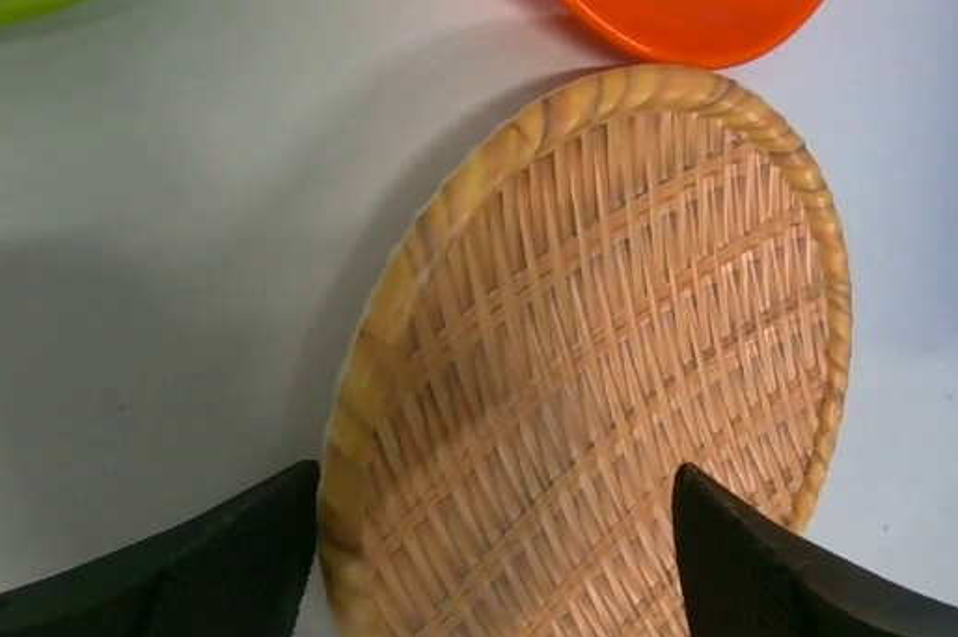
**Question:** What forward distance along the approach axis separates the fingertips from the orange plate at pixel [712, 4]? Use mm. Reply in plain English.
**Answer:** 102 millimeters.

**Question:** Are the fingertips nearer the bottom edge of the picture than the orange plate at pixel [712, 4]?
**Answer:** Yes.

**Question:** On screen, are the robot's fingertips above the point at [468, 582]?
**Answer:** Yes.

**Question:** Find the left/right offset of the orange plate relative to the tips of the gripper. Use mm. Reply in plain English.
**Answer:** I'd say 52 millimeters right.

